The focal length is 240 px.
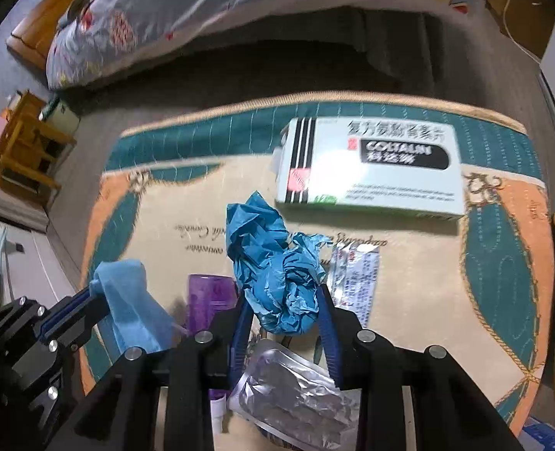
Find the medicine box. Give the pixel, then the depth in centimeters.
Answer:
(373, 168), 14.1 centimeters

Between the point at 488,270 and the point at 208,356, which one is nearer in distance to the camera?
the point at 208,356

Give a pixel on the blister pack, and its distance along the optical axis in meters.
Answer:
(292, 400), 0.126 meters

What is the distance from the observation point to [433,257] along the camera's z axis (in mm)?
133

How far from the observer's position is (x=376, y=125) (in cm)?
14.8

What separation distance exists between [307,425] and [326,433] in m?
0.015

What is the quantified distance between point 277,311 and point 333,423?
9.9cm

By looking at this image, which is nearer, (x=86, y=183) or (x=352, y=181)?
(x=352, y=181)

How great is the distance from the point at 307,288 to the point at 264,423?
0.116m

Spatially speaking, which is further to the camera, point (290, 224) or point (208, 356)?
point (290, 224)

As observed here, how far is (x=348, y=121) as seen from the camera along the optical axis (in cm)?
15.5

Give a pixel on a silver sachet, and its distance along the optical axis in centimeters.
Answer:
(356, 280), 13.9 centimeters

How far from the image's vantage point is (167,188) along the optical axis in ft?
0.706

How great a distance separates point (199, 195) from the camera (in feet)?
0.657

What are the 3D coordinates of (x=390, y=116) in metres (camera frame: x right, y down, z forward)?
(0.092, -0.091, 0.164)

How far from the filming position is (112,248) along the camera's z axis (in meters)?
0.220

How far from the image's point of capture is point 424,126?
136 millimetres

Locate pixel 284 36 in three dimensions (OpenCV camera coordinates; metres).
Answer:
(0.010, -0.365, 0.352)

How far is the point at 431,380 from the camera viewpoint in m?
0.050

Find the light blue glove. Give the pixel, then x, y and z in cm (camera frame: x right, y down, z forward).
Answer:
[134, 311], at (-8.0, 4.6, 10.8)

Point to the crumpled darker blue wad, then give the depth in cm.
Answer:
[277,269], 11.0 cm

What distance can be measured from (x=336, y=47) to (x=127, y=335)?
72.5cm
